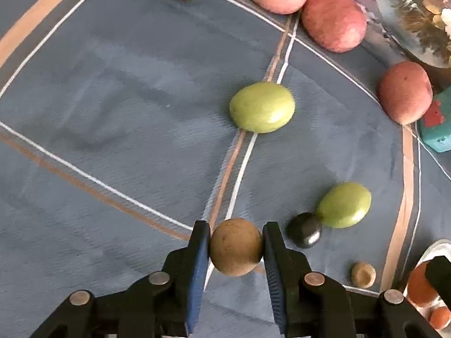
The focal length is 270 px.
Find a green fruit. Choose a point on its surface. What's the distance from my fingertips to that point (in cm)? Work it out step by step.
Where the fingertips would meet: pixel (231, 226), depth ≈ 13.1 cm
Green fruit: pixel (263, 107), depth ≈ 18.9 cm
Ahead = object depth − fingertip depth = 18.9 − 13.1 = 5.8 cm
Right of the fingertips ≈ 2.3 cm
Down from the fingertips ≈ -7.1 cm
Distance = √(ahead² + right² + down²) = √(5.8² + 2.3² + (-7.1)²) = 9.5 cm
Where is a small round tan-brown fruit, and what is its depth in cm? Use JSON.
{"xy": [236, 239], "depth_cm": 10.7}
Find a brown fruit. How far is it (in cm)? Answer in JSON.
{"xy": [404, 89], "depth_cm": 26.1}
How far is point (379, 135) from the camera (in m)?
0.276
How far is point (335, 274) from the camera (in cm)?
21.3
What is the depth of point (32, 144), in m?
0.147
